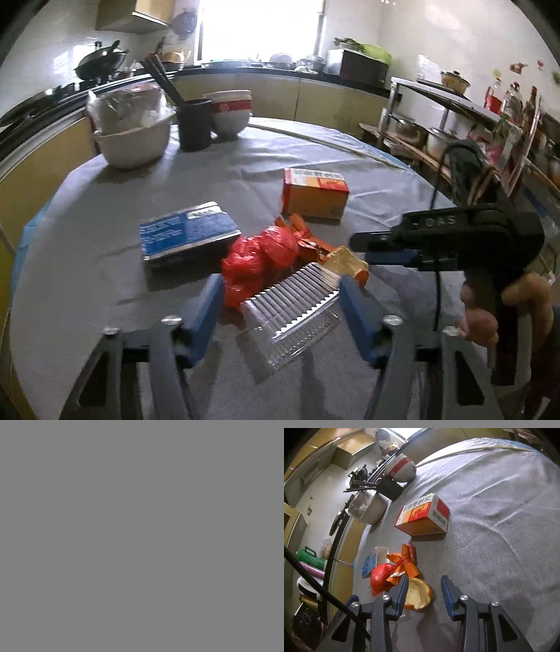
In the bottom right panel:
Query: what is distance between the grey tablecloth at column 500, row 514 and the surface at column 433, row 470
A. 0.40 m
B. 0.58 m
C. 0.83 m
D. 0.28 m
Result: D
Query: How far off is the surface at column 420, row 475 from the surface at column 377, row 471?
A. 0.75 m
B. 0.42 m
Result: A
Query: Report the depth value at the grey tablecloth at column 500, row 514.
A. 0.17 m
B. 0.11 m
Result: B
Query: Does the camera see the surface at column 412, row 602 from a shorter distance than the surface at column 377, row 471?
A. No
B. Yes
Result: B
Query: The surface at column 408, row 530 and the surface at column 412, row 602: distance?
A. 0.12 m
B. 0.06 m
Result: A
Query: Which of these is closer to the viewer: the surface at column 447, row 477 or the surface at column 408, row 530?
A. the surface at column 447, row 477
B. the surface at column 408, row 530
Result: B
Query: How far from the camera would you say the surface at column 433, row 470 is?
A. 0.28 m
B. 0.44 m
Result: A
